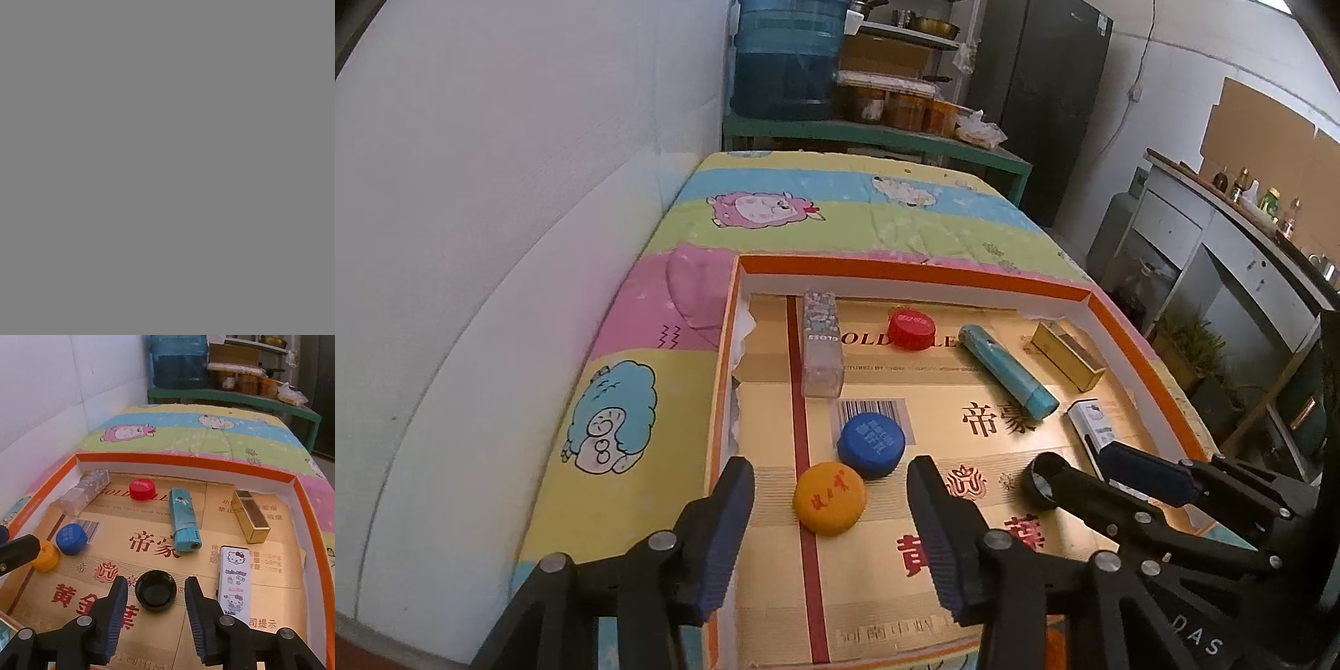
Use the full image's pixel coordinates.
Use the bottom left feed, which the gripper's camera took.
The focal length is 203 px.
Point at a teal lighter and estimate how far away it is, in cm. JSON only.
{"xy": [182, 519], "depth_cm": 17.9}
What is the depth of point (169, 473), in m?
0.25
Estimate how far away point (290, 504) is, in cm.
20.3
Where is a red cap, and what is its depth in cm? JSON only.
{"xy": [142, 489], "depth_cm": 22.1}
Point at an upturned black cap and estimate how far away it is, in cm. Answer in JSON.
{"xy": [155, 590], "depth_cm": 14.6}
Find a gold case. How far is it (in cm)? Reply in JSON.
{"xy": [251, 521], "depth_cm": 16.8}
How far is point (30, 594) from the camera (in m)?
0.15
